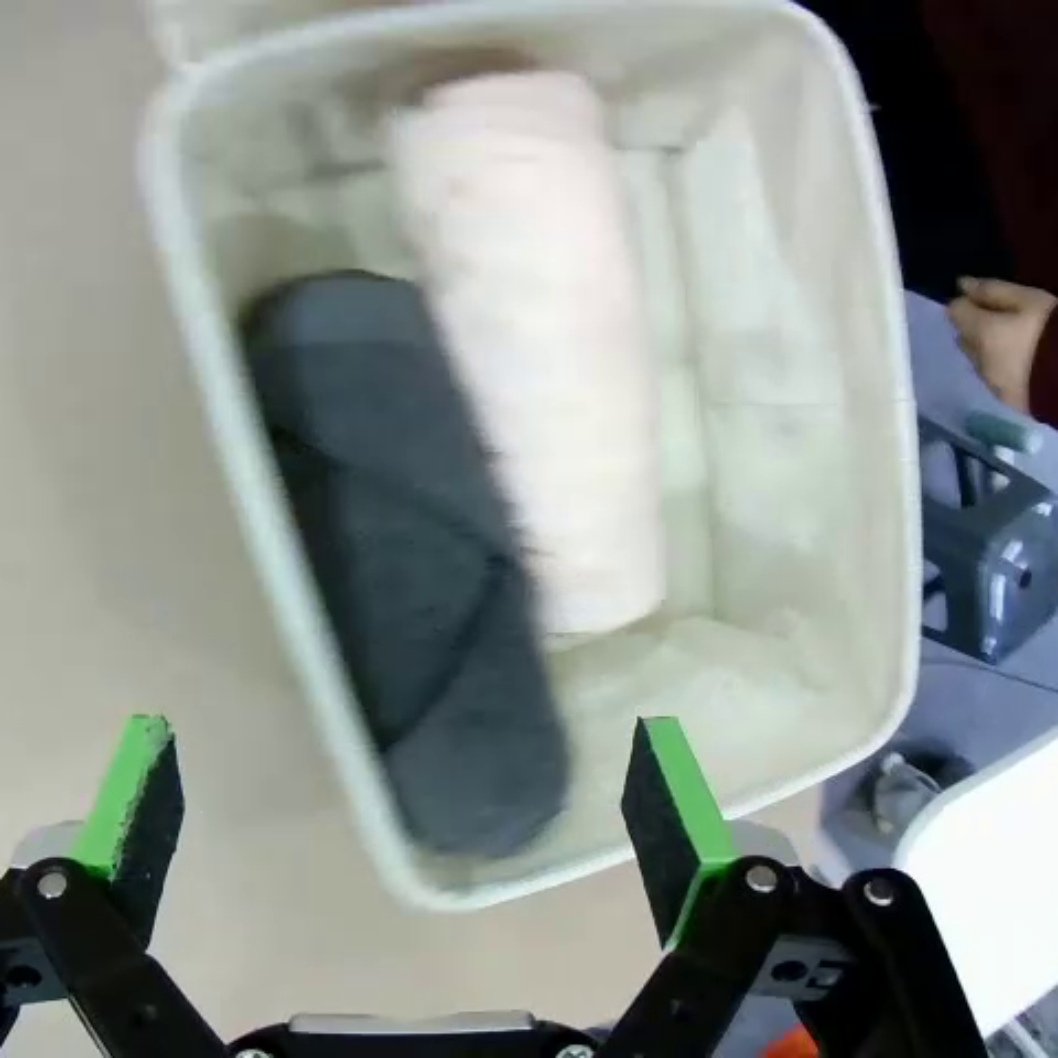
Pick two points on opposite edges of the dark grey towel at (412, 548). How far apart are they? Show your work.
True size ≈ 20.9 cm
Opposite edges: (321, 276), (513, 851)
Size in pixels = sqrt((513 - 321)^2 + (851 - 276)^2) = 606 px
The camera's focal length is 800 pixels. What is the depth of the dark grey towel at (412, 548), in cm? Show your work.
Distance from the camera = focal length * true size / size in pixels = 800 * 20.9 / 606 = 27.6 cm
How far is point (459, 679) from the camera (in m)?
0.260
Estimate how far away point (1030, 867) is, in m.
0.596
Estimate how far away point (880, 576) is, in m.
0.279
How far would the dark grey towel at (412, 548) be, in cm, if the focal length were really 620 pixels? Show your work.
Distance from the camera = focal length * true size / size in pixels = 620 * 20.9 / 606 = 21.4 cm
